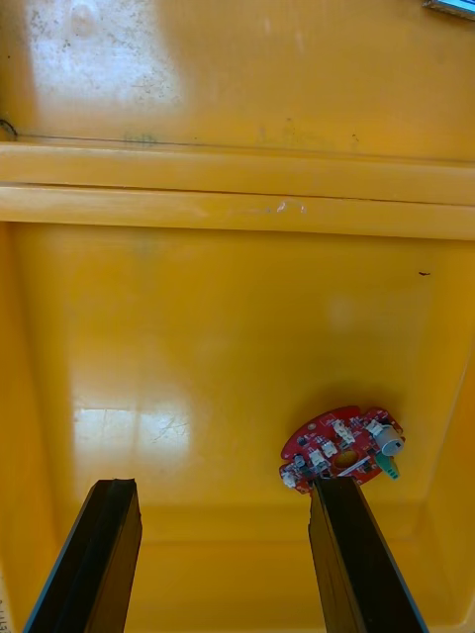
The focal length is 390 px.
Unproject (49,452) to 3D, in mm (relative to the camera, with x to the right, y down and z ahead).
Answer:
(-131, 108, 285)

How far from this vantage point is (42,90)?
202mm

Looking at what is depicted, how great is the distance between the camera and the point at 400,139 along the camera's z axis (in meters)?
0.22

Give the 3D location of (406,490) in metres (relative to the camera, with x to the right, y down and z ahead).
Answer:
(0.145, 0.149, 0.314)

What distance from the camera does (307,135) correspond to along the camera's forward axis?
0.707 ft

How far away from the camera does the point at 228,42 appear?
19.8cm

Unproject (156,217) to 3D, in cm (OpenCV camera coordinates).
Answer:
(-3.0, -3.8, 16.6)

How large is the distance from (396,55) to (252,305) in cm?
15.8

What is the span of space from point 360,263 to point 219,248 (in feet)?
0.29

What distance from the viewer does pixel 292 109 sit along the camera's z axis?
211mm

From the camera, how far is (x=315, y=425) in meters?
0.27

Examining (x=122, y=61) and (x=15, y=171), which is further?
(x=122, y=61)

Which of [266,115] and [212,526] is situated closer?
[266,115]

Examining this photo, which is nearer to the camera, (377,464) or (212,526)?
(377,464)

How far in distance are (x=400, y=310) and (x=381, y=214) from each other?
10.8 cm

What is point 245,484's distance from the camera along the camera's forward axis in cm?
30.2

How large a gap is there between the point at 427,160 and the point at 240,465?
24.2cm

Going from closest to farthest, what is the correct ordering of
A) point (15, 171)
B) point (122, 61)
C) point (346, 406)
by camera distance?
1. point (15, 171)
2. point (122, 61)
3. point (346, 406)

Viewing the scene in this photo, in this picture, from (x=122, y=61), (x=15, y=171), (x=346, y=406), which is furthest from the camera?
(x=346, y=406)

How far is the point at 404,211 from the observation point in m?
0.17

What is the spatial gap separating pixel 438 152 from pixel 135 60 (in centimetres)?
17.5

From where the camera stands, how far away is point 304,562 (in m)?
0.31

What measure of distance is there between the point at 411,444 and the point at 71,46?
1.116ft
